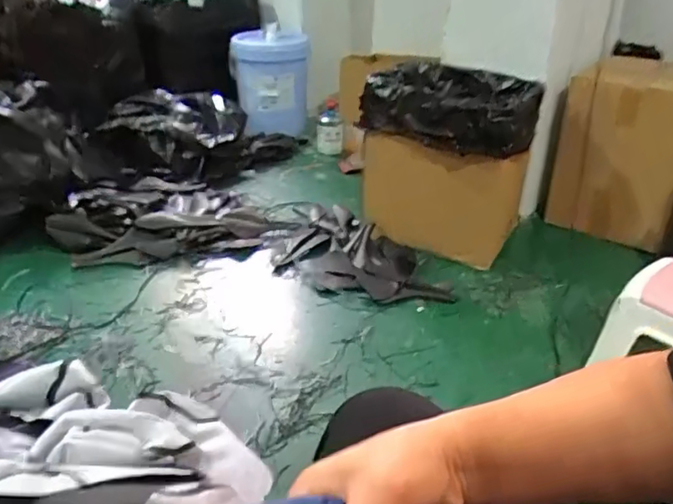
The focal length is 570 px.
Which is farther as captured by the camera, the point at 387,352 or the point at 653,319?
the point at 387,352

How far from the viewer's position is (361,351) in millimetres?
1175

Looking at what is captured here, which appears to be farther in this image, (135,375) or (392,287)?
(392,287)

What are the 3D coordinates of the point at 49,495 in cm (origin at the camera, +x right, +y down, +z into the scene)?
(-37.3, 31.7, 74.4)

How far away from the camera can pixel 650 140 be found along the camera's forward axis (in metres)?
1.422

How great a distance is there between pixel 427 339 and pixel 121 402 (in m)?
0.609

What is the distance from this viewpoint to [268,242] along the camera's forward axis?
154.0 centimetres

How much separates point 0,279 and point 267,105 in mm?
1088

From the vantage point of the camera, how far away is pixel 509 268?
56.33 inches

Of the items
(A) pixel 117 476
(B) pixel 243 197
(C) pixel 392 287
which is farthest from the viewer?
(B) pixel 243 197

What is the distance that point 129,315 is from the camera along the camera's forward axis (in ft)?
4.055

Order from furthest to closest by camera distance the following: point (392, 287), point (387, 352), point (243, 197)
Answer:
point (243, 197)
point (392, 287)
point (387, 352)

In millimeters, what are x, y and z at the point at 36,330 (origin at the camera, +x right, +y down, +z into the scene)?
(-626, 164, 1191)

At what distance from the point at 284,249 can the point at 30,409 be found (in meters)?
0.715

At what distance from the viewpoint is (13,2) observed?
1.931 metres

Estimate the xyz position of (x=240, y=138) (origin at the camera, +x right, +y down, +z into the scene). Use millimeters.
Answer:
(-336, -400, 2008)

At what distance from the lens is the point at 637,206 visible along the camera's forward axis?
1.464 metres

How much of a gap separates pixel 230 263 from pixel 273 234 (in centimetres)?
17.0

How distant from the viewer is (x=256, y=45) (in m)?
1.930

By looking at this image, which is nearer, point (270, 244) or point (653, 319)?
point (653, 319)

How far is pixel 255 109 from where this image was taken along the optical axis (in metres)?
2.014

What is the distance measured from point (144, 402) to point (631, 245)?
4.041ft

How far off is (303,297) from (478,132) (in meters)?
0.553
